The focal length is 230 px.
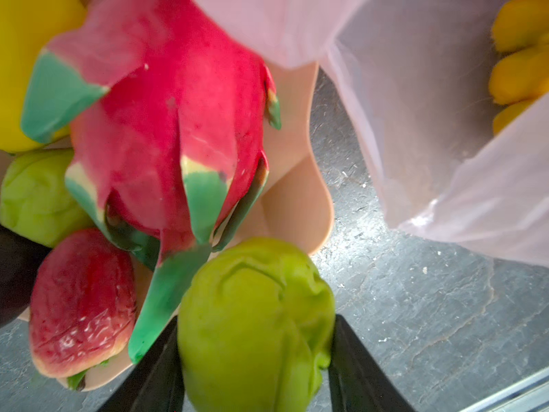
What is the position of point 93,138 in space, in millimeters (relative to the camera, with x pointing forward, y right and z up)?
(80, -68, 24)

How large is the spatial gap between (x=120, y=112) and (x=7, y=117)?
77mm

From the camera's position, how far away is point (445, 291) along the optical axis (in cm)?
23.4

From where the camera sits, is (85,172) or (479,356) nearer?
(85,172)

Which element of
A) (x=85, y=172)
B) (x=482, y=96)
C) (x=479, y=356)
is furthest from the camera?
(x=479, y=356)

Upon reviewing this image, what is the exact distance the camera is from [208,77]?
79mm

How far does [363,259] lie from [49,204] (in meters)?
0.228

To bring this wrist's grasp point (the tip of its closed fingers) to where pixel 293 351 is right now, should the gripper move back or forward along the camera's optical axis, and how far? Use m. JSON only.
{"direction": "back", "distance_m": 0.020}

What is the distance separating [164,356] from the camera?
0.070 metres

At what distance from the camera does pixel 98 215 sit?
9.0cm

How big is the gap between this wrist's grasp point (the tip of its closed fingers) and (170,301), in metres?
0.064

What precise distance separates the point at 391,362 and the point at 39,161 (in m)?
0.321

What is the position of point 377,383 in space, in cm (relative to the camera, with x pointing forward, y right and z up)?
(6.5, 2.7, -4.4)

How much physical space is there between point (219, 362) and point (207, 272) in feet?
0.085

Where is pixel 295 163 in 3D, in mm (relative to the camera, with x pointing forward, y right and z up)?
(144, 13, 25)

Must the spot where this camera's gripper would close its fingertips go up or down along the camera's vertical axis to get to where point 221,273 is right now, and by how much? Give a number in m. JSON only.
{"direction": "up", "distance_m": 0.026}

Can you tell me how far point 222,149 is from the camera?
8.7cm

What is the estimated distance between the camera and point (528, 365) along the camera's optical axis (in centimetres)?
26.3

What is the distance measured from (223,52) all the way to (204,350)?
0.096m

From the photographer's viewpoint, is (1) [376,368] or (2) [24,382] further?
(2) [24,382]

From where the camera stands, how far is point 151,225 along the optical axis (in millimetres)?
103

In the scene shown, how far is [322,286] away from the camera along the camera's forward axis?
88mm

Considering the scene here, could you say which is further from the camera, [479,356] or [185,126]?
[479,356]

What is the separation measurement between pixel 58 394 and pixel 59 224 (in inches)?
8.35

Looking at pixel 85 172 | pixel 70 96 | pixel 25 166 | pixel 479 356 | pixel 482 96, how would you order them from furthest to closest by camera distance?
pixel 479 356 > pixel 482 96 > pixel 25 166 > pixel 85 172 > pixel 70 96

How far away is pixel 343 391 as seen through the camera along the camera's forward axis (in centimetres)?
8.1

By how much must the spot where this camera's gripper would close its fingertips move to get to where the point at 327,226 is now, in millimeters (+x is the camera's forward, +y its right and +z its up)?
(36, 37, 38)
